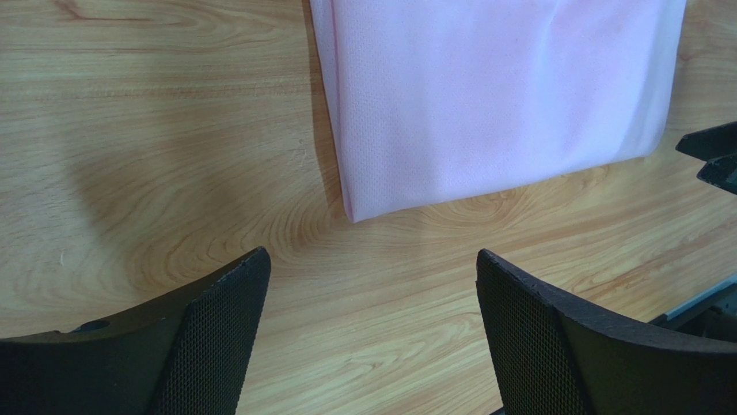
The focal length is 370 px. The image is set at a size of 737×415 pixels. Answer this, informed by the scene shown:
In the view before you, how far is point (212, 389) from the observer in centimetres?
9.7

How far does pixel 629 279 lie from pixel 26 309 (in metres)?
0.410

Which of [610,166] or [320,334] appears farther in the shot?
[610,166]

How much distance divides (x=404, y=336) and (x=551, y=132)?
0.141m

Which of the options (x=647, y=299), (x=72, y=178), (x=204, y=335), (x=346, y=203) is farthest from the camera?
(x=647, y=299)

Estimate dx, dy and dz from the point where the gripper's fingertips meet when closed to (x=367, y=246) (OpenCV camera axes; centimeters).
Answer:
(-0.3, -0.1, 4.4)

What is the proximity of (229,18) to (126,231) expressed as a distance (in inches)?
3.53

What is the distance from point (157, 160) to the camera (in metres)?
0.140

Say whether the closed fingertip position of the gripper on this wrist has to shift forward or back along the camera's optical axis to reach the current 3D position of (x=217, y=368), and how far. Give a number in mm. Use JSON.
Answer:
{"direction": "back", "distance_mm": 49}

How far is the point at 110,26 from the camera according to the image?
0.411 feet

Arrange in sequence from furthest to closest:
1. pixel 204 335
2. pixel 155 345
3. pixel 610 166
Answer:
pixel 610 166
pixel 204 335
pixel 155 345

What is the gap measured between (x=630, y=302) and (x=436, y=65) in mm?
317

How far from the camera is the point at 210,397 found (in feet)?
0.315

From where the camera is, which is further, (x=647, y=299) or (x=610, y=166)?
(x=647, y=299)

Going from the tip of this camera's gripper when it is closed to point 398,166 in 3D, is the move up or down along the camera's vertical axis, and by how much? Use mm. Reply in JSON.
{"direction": "up", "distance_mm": 39}

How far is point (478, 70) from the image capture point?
177mm

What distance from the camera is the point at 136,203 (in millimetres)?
139

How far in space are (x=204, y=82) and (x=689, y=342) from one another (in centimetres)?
16.0

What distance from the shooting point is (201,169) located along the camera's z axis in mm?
148

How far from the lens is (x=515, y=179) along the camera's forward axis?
20.1 cm

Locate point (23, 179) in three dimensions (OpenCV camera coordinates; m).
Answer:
(-0.116, -0.011, 0.122)

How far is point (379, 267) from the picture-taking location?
0.199 meters

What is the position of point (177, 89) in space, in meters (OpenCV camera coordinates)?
(-0.073, -0.046, 0.139)

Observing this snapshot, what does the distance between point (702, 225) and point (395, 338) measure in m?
0.384

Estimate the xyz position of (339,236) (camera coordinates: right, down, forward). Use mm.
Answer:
(-17, 12, 184)

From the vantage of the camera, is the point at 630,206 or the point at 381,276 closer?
the point at 381,276

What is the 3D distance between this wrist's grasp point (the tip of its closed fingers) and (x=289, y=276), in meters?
0.048
